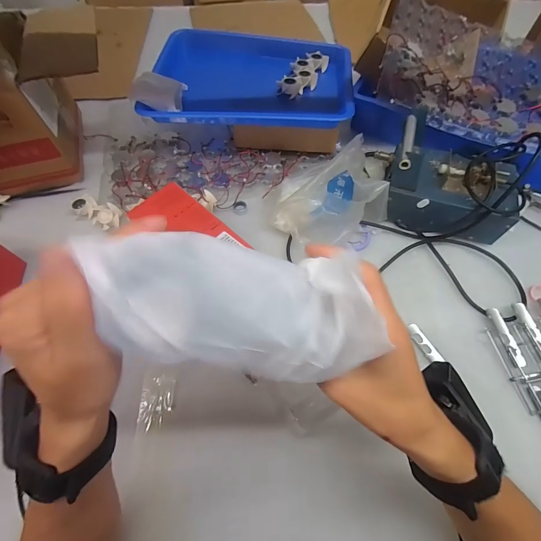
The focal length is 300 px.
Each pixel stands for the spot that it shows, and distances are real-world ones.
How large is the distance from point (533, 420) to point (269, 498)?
31.8 cm

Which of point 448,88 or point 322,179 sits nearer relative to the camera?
point 322,179

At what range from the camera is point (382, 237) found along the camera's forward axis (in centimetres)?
48.0

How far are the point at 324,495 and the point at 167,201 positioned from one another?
1.329 feet

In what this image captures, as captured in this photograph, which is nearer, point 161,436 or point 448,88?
point 161,436

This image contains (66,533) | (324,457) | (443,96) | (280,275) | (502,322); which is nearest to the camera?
(280,275)

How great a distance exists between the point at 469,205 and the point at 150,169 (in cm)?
51.8

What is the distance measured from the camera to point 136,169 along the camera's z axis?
53.7 cm

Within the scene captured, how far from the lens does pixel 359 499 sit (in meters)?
0.317

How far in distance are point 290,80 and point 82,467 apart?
1.834 ft

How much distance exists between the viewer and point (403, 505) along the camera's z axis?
311 millimetres

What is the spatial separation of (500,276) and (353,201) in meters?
0.238

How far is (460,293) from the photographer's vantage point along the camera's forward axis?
0.430 meters

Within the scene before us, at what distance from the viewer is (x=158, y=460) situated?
13.61 inches

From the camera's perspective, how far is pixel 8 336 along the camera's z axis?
139 millimetres

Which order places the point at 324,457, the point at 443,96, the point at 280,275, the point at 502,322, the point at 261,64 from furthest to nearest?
1. the point at 261,64
2. the point at 443,96
3. the point at 502,322
4. the point at 324,457
5. the point at 280,275

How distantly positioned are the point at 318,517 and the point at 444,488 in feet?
0.498

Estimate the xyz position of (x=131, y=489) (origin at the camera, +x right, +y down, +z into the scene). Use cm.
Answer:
(-15.4, 24.1, 33.2)

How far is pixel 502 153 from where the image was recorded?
0.463m

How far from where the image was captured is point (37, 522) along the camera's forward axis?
0.720 feet

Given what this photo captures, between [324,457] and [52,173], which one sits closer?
[324,457]

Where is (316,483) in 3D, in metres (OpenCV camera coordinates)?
(0.050, 0.228, 0.322)

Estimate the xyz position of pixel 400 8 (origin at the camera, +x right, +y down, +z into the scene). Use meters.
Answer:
(0.227, -0.459, 0.528)
